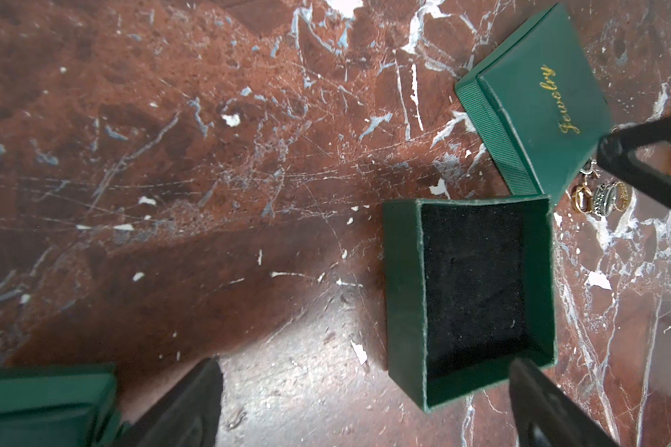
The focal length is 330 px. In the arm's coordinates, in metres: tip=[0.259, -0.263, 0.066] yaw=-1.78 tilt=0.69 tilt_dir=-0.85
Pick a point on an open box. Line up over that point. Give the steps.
Open box: pixel (468, 291)
Where the gripper would land: (312, 322)
Gap right in the image ≈ 0.076 m
Gap up in the image ≈ 0.008 m
Image right, in the arm's axes = (cos(yaw), sin(yaw)) = (cos(-1.78), sin(-1.78)) = (-0.208, -0.978)
Image up, in the arm's axes = (-sin(yaw), cos(yaw)) = (0.978, -0.208)
Move = gap right · image right + gap up · image up = 0.076 · (-0.208, -0.978) + 0.008 · (0.978, -0.208) = (-0.008, -0.076) m
New position = tip + move = (0.259, -0.263) + (-0.008, -0.076) = (0.251, -0.339) m
Distance to move = √((-0.008)² + (-0.076)²) = 0.076 m
Lined up before moving (within 0.02 m)? 0.076 ≥ 0.02, so no
